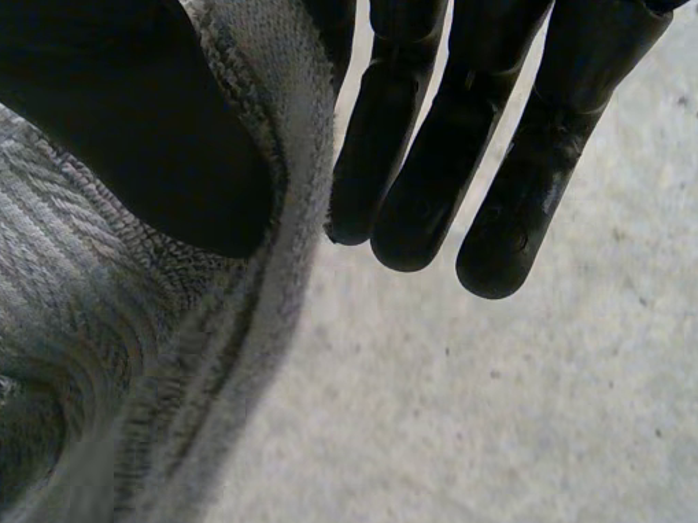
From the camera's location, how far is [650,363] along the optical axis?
59.6cm

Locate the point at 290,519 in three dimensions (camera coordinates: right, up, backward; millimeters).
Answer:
(-64, -279, -569)

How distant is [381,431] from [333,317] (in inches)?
5.37

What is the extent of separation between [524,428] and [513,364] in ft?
0.229

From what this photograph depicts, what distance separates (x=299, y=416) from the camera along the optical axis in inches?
23.36

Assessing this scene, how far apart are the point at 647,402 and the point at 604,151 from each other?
11.45 inches

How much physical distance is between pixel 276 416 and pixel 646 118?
0.558 metres

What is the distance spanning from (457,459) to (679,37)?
57.5cm

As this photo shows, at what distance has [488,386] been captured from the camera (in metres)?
0.595

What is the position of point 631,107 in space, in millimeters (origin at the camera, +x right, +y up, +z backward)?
(338, 184, -664)

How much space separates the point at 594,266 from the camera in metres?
0.621

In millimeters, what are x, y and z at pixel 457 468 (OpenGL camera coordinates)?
(117, -223, -577)

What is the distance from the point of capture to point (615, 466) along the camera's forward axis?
574mm

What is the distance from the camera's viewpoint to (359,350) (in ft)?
1.993

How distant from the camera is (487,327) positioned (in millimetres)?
609

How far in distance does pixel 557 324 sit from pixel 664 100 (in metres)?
0.305

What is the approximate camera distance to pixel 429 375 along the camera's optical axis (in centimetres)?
59.9

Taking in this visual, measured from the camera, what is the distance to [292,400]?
0.597 meters
